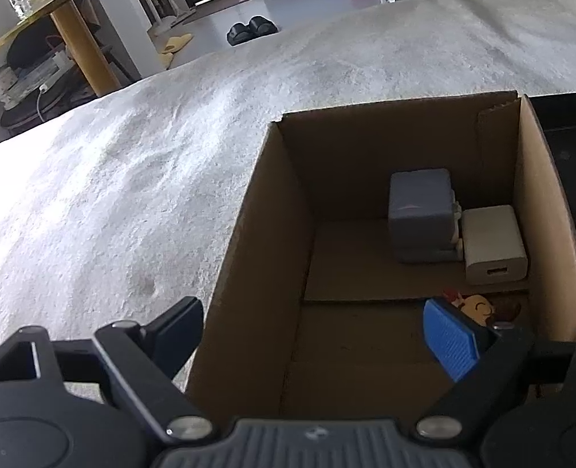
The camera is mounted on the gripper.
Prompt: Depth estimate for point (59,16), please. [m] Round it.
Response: Approximately 0.81 metres

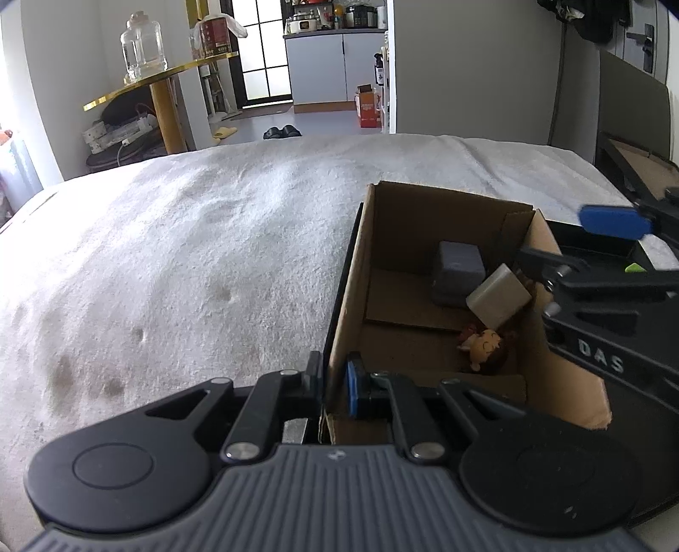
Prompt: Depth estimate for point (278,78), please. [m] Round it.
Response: Approximately 2.48 metres

